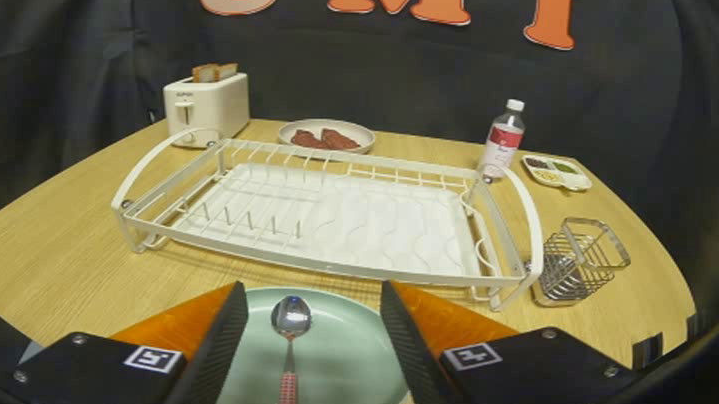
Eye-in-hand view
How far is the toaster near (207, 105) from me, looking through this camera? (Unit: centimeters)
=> 54.3 cm
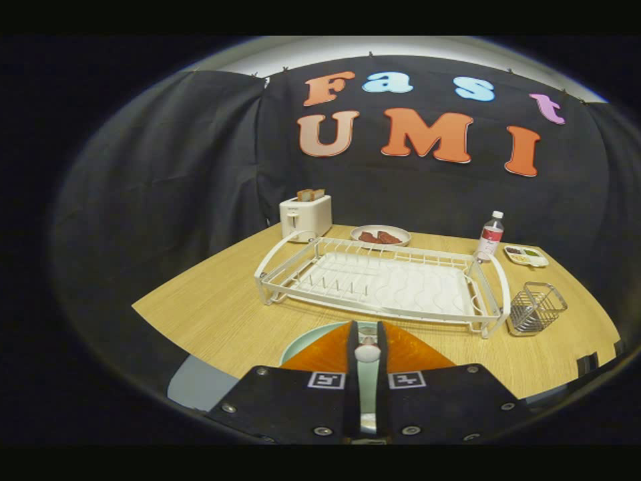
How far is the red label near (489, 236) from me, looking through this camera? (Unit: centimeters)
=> 46.0 cm
